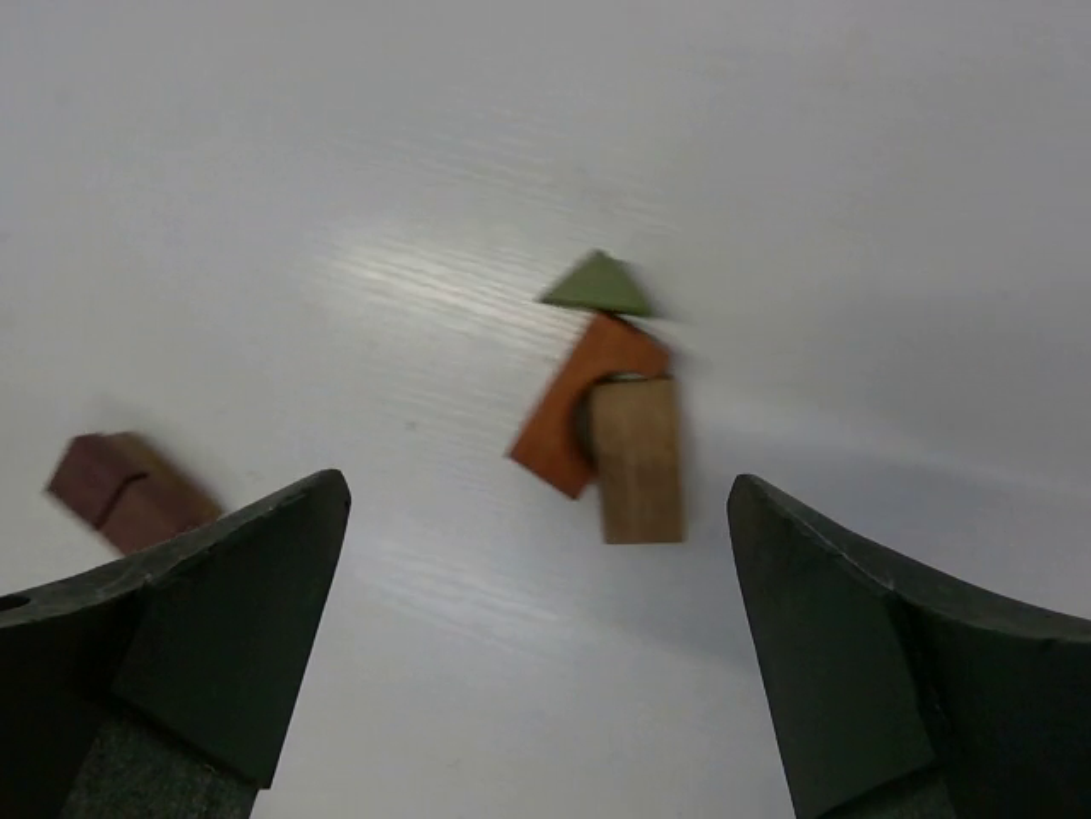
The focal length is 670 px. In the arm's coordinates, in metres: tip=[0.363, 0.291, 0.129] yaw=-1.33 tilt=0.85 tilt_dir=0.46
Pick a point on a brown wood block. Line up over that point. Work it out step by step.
Brown wood block: at (634, 413)
Where the gripper would land: (607, 445)
Error right in the picture ≈ 0.010 m
Error up in the picture ≈ 0.011 m
Picture right, in the arm's axes = (cos(yaw), sin(yaw)) = (cos(-1.33), sin(-1.33)) = (0.238, -0.971)
Picture up, in the arm's axes = (-sin(yaw), cos(yaw)) = (0.971, 0.238)
Move = error right * picture right + error up * picture up = 0.010 * (0.238, -0.971) + 0.011 * (0.971, 0.238) = (0.013, -0.007) m
Goal = tip + move = (0.363, 0.291) + (0.013, -0.007) = (0.376, 0.284) m
Length of the move = sqrt(0.013^2 + (-0.007)^2) = 0.015 m
Lined up already (within 0.02 m)? 0.015 < 0.02, so yes
